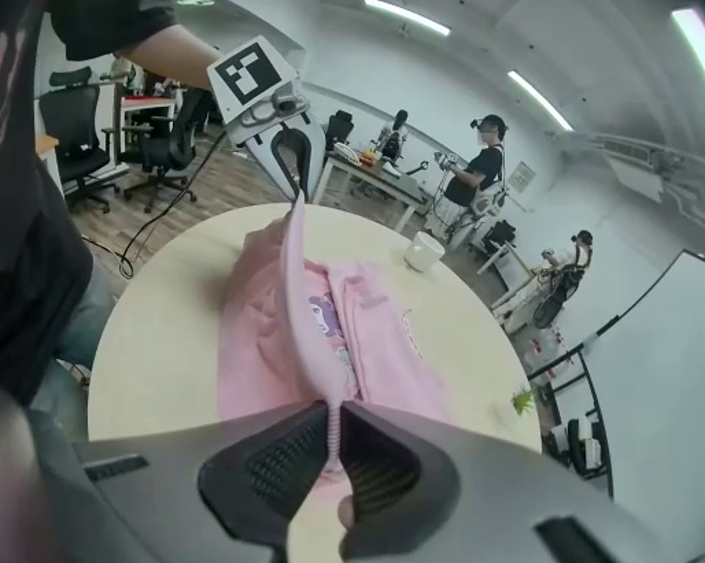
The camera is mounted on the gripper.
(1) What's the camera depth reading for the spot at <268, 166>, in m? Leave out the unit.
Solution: 0.22
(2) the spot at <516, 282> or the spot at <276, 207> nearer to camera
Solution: spot at <276, 207>
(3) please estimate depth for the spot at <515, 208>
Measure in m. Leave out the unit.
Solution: 3.96
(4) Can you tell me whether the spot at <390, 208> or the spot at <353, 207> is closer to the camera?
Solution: spot at <353, 207>
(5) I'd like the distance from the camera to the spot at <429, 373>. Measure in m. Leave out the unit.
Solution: 0.34
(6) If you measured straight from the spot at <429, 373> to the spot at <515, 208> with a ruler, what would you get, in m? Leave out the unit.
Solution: 5.37
